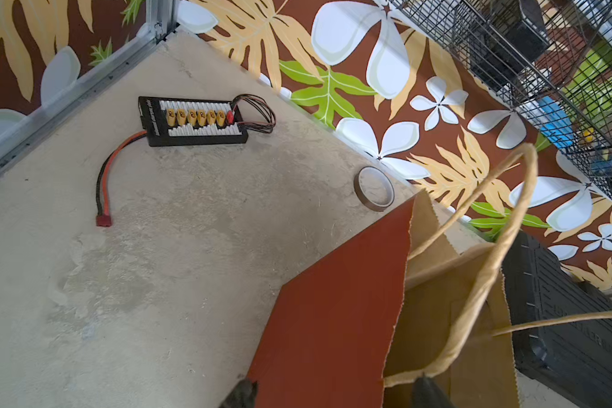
Please work out how wide the connector board is. Measure in centimetres. A rough figure will do.
7
I want to know how far the connector board is from the camera. Measure in centimetres. A rough figure will do.
43
